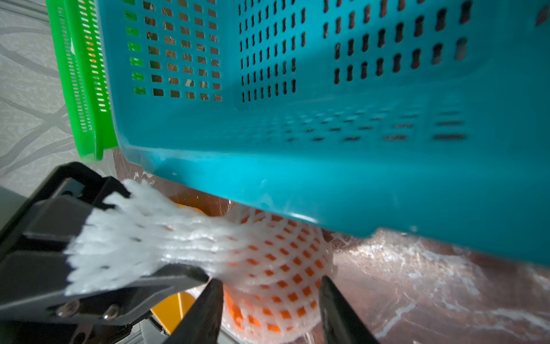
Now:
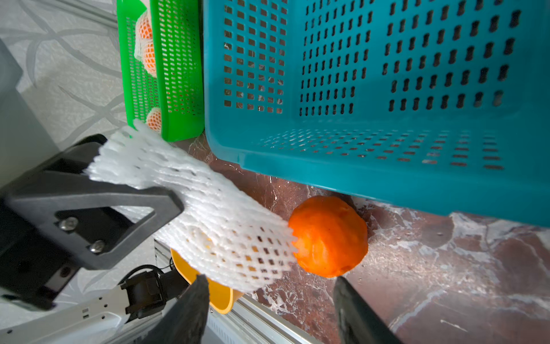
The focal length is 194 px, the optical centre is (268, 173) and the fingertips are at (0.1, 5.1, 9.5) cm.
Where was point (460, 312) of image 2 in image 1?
[435, 332]
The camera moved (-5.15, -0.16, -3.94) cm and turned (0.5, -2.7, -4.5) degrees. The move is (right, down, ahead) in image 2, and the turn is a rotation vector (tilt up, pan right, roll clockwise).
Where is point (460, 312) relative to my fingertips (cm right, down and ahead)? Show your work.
Match in image 1: (435, 332)
Lens distortion: small
Without the rotation = (435, 332) rotated by (-0.5, 2.7, 4.5) degrees = (439, 355)
Parallax in y = 355 − 312 = 43 px
Pixels from centre = 355 − 173 = 182 px
Depth = (focal length × move down − pixels from centre × move ahead) ÷ parallax = (194 × (-0.16) − 182 × (-3.94)) ÷ 43 = (-31.04 − (-717.08)) ÷ 43 = 686.04 ÷ 43 = 16.0 cm
Right of the camera ≈ 15.9 cm
Down from the camera ≈ 10.7 cm
From the fingertips = (right, down, depth) − fingertips = (15.9, 10.7, 16.0) − (0.1, 5.1, 9.5) = (15.8, 5.6, 6.5) cm
Between the fingers? no
